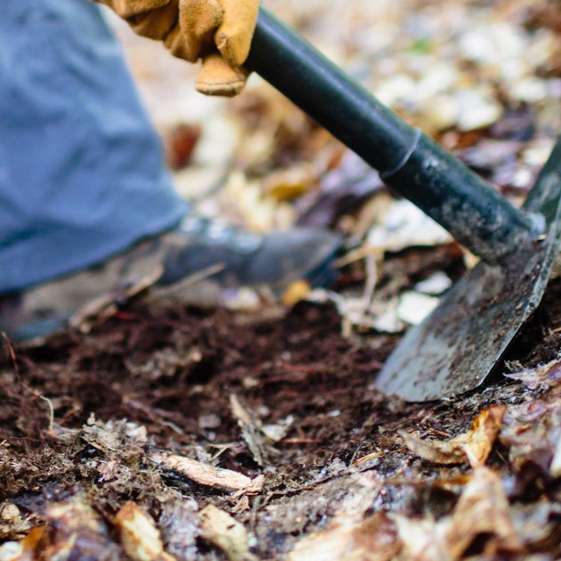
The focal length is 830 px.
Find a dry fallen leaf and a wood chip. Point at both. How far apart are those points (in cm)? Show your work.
Dry fallen leaf: pixel (461, 443), depth ≈ 42.6 cm
Wood chip: pixel (209, 473), depth ≈ 46.4 cm
Offset across the image ≈ 13.5 cm
Depth offset = 46.4 - 42.6 = 3.8 cm
Straight-line distance = sqrt(offset across the image^2 + depth offset^2) = sqrt(13.5^2 + 3.8^2) = 14.0 cm
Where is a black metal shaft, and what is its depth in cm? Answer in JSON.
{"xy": [390, 144], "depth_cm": 52.2}
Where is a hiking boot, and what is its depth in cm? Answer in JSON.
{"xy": [173, 273], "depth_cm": 66.2}
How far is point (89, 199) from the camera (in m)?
0.651
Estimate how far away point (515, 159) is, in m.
0.680
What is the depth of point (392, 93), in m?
0.850
